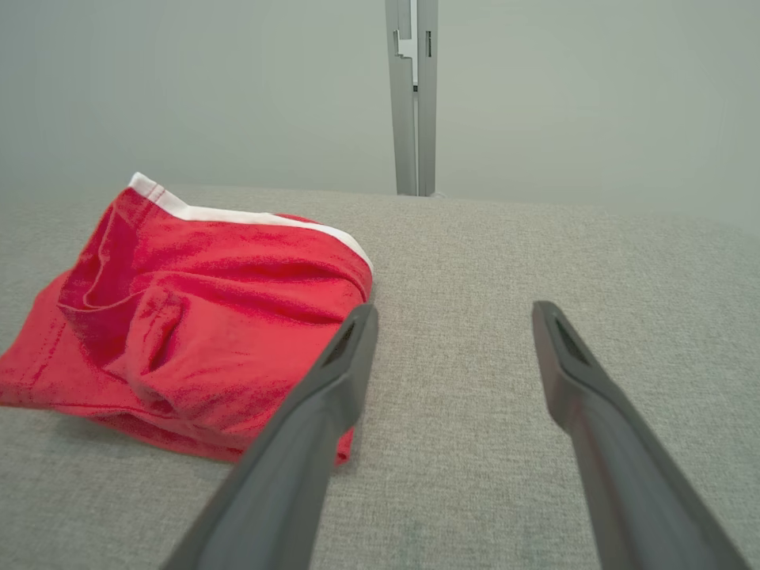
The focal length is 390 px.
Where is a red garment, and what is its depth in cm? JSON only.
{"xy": [174, 335], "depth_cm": 17.6}
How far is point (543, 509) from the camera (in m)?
0.171
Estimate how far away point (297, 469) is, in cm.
6.4
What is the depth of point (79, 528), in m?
0.158
